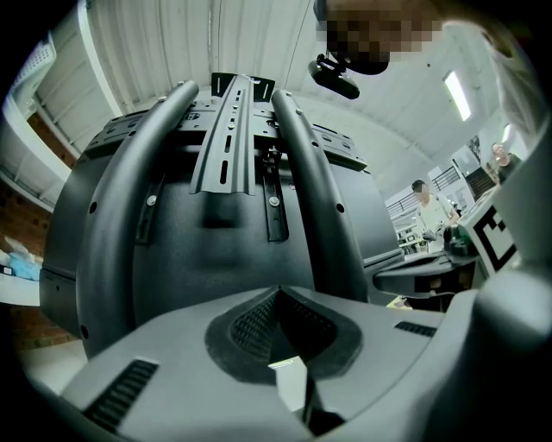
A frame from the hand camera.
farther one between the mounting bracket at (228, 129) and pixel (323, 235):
the mounting bracket at (228, 129)
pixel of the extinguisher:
no extinguisher in view
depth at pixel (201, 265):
0.15 m
